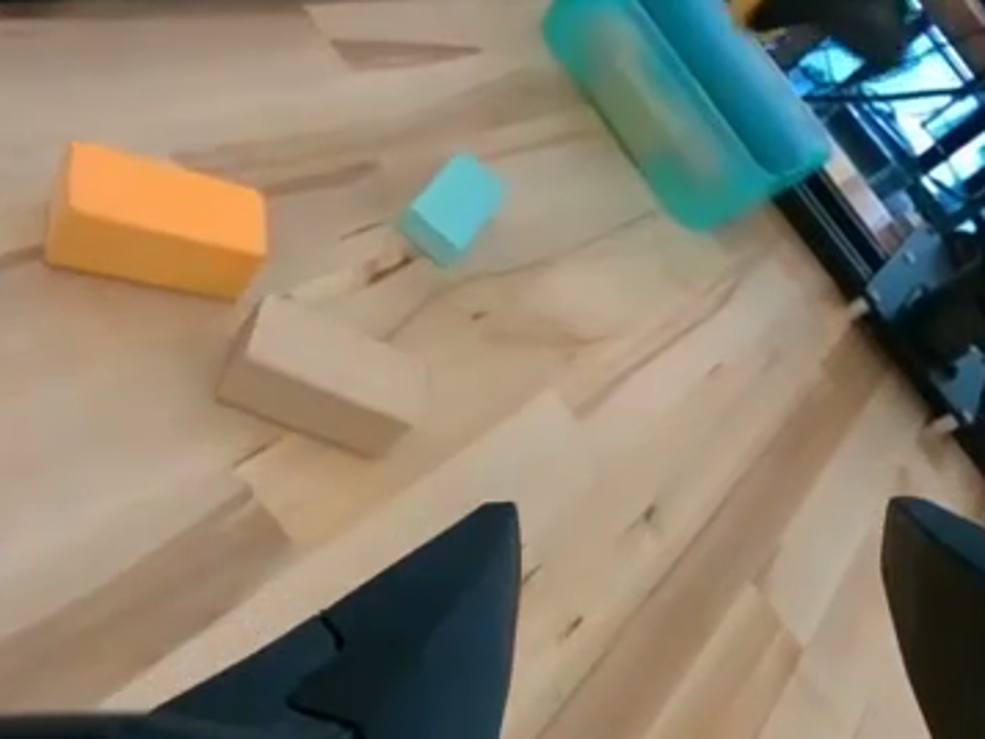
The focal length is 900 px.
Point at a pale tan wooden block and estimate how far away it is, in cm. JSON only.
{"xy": [318, 379], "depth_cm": 29.6}
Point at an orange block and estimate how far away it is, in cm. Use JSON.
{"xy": [158, 224], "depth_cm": 28.4}
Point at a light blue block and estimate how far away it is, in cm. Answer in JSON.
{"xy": [448, 216], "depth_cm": 39.8}
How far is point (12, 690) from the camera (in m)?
0.224
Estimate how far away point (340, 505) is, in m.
0.311
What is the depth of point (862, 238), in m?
0.710
